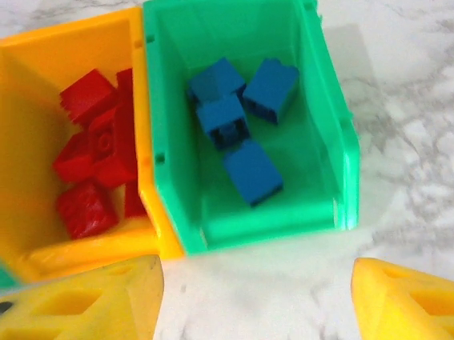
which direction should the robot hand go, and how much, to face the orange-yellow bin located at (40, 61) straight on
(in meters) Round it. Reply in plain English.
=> Lining up the fingers on the orange-yellow bin located at (40, 61) means moving them 0.18 m left and 0.03 m up.
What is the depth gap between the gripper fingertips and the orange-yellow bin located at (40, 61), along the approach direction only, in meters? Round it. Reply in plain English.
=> The forward offset of the orange-yellow bin located at (40, 61) from the gripper's fingertips along the gripper's axis is 0.19 m.
